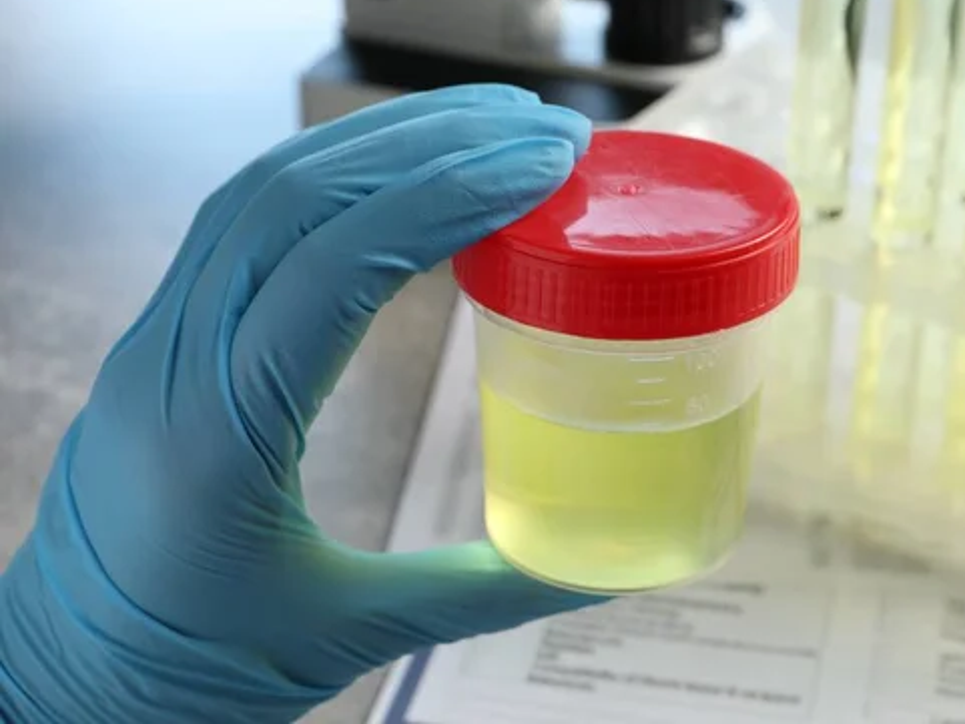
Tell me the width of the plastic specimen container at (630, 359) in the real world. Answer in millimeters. 55 millimeters
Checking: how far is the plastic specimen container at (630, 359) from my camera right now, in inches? 18.3 inches
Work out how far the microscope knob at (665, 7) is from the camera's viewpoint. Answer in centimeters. 71.5 centimeters
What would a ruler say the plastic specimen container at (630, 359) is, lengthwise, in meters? 0.089 meters
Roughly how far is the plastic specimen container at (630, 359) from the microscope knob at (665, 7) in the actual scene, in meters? 0.270 meters
